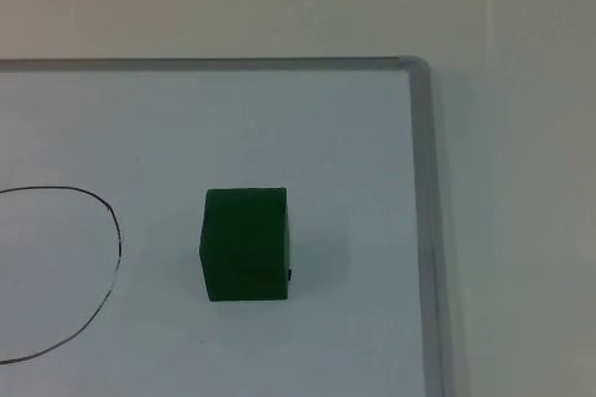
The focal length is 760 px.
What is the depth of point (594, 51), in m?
0.63
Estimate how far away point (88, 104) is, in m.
0.61
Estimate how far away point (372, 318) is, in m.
0.46
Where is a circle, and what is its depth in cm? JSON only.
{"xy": [10, 273], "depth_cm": 49.8}
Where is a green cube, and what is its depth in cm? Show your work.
Location: (244, 243)
Endpoints: (243, 188), (246, 299)
Apparent size = sqrt((246 - 243)^2 + (299 - 188)^2) = 111 px
Real size: about 6.8 cm
Distance = focal length * real size / apparent size = 760 * 6.8 / 111 = 46.6 cm
